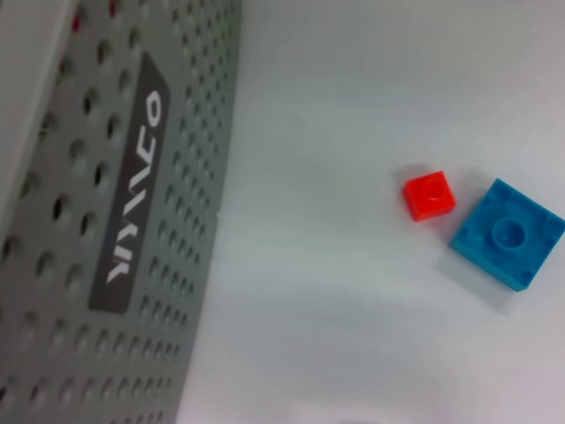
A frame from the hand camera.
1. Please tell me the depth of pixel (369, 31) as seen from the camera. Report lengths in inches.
9.7in, roughly.
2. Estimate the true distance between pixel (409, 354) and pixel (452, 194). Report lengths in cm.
Straight line: 6.7cm.
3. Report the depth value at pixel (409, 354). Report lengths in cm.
It's 20.6cm away.
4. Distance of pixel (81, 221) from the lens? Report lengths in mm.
100mm from the camera.
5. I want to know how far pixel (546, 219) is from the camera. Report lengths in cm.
Pixel (546, 219) sits about 20.7cm away.
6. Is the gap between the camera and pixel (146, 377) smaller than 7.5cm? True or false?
False
